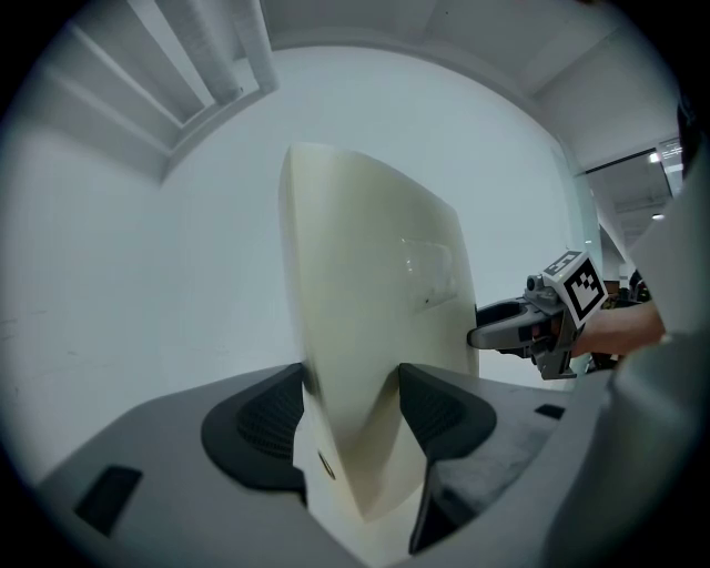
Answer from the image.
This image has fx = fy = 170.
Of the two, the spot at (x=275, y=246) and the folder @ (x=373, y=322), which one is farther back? The spot at (x=275, y=246).
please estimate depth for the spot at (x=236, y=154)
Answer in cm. About 46.4 centimeters.
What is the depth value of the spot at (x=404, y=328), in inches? About 3.5 inches.
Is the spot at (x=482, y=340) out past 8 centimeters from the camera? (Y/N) Y.
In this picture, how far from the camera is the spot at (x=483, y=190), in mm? About 556 millimeters.
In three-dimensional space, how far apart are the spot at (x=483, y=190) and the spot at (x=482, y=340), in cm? About 72.4 centimeters.
